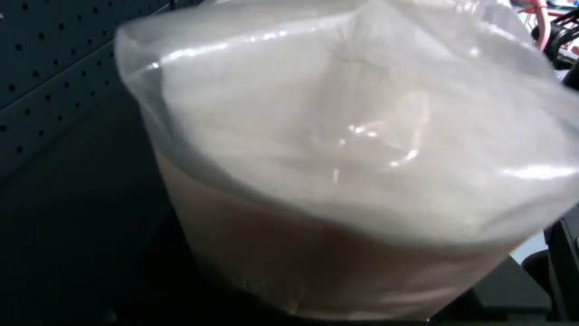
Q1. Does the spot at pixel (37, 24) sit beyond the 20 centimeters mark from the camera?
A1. yep

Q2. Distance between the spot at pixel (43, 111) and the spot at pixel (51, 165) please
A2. roughly 5.4 centimeters

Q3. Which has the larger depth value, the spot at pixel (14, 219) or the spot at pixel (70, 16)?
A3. the spot at pixel (70, 16)

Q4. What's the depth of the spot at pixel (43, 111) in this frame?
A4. roughly 29.0 centimeters

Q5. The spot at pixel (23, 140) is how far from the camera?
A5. roughly 27.7 centimeters

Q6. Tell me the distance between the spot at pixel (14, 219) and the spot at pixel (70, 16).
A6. roughly 20.6 centimeters

